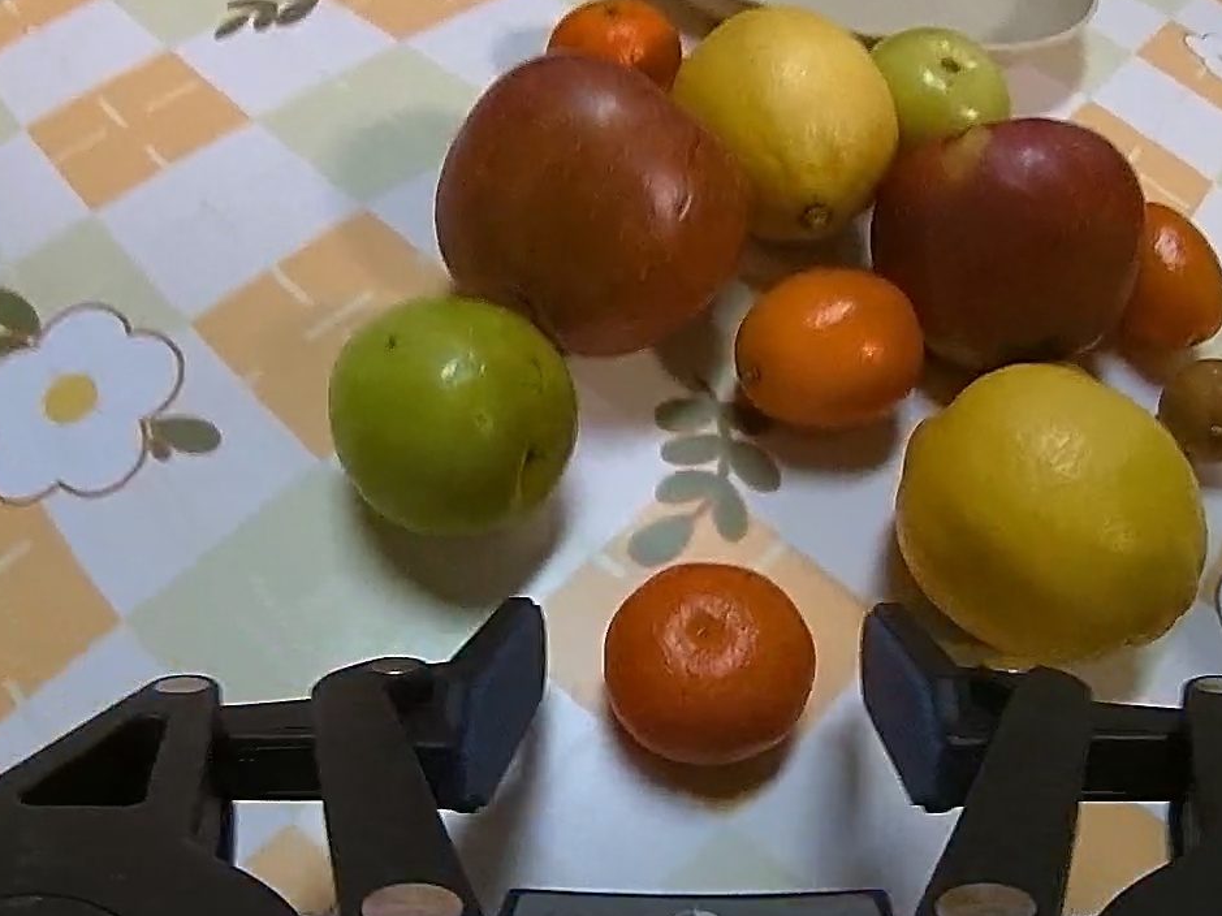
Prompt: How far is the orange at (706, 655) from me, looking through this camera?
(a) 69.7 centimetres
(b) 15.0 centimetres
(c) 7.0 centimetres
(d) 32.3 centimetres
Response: b

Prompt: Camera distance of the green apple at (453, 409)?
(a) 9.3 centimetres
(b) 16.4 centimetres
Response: b

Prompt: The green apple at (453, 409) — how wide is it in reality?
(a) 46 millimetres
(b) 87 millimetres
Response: a

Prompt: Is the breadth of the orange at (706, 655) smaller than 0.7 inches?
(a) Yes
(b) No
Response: b

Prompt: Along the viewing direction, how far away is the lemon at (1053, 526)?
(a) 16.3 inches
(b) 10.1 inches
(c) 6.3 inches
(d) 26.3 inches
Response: c

